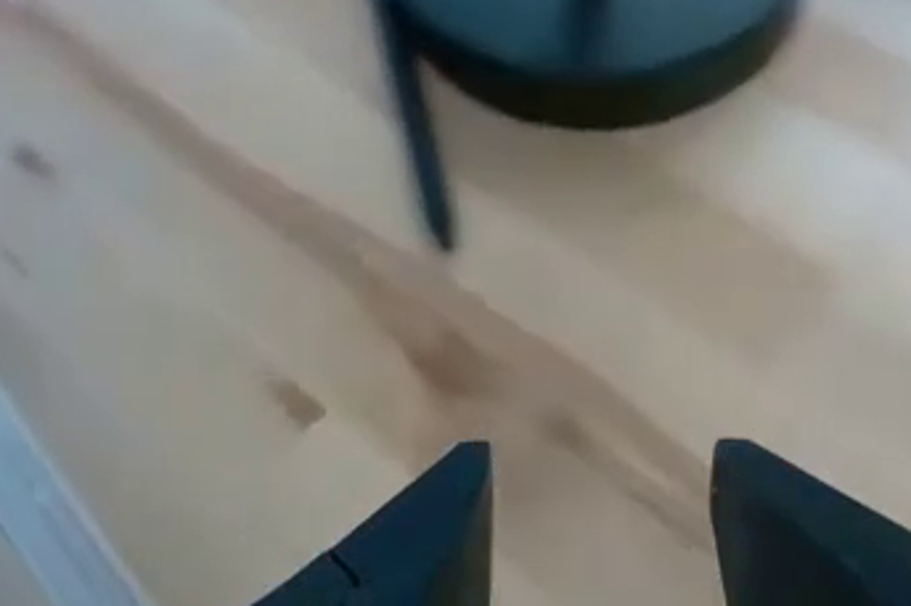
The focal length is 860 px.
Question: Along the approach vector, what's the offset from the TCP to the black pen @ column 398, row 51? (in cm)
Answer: Approx. 23.6 cm

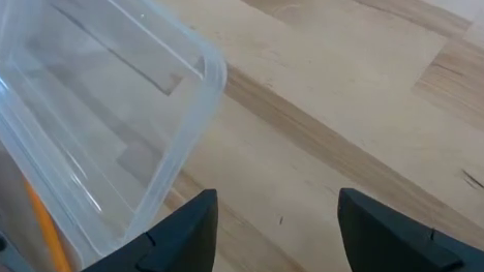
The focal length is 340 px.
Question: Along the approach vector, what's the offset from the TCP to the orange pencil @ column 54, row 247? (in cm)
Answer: Approx. 8.8 cm

